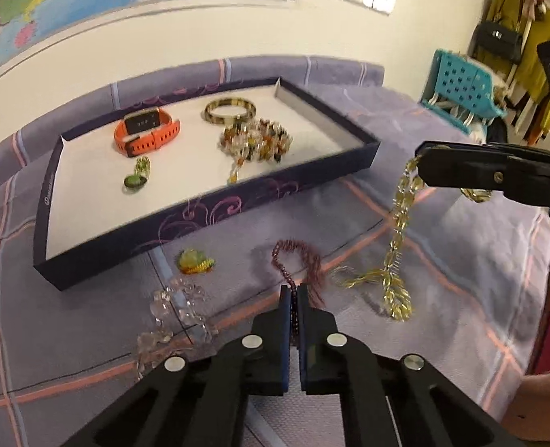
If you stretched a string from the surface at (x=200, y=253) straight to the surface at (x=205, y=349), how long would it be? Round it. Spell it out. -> two inches
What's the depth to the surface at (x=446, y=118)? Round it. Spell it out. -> twenty-six inches
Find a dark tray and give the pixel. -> (x=208, y=214)
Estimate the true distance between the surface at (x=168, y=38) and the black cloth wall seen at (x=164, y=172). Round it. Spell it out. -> no black cloth wall visible
